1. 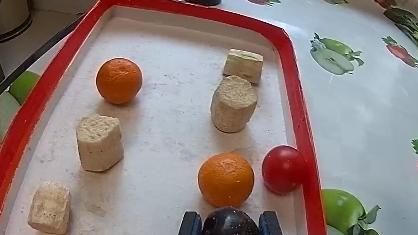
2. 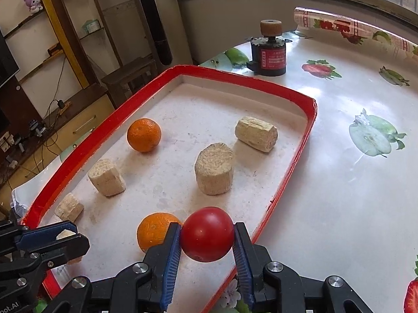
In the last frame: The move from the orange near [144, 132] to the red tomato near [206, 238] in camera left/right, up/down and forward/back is 6.1 centimeters to the right, 7.5 centimeters down and 9.6 centimeters back.
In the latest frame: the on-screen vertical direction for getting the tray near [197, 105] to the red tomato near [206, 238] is down
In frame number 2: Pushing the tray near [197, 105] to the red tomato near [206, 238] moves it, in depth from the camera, closer
